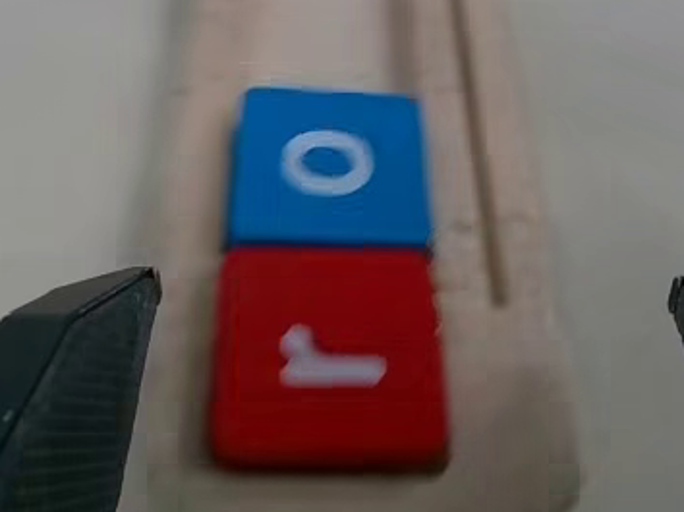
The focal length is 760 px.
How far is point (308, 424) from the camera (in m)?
0.097
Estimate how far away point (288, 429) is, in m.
0.097
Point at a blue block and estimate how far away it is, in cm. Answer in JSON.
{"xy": [327, 161], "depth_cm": 12.1}
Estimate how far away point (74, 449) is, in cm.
7.2
